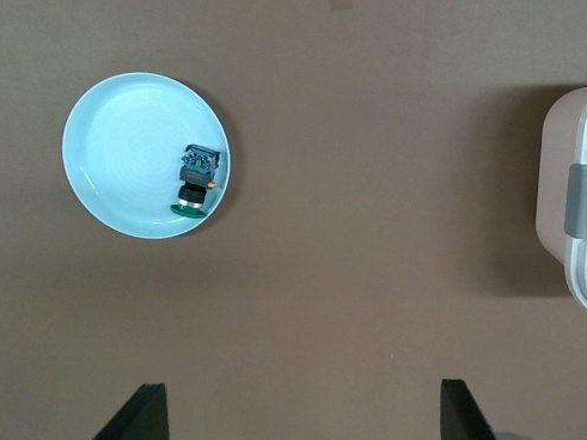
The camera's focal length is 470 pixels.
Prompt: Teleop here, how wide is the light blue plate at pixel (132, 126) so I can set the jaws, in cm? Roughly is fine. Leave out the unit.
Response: 19

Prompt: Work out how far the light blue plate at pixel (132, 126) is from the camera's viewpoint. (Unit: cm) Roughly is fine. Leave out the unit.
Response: 52

